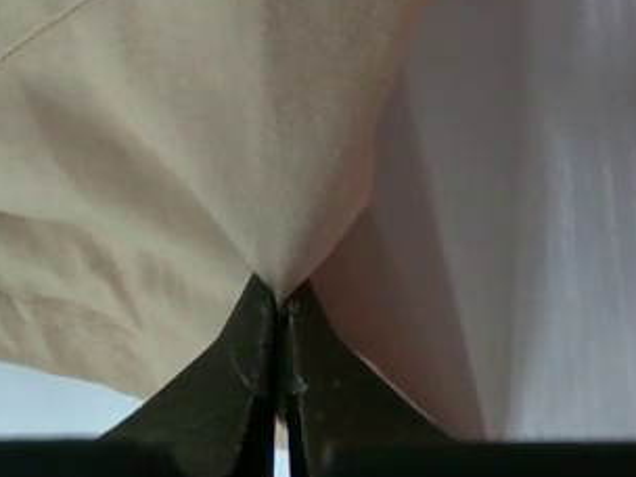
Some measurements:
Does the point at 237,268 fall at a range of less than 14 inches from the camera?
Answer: yes
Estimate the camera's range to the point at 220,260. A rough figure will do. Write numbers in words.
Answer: eight inches
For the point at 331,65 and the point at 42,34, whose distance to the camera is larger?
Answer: the point at 42,34
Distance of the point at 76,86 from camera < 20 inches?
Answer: yes
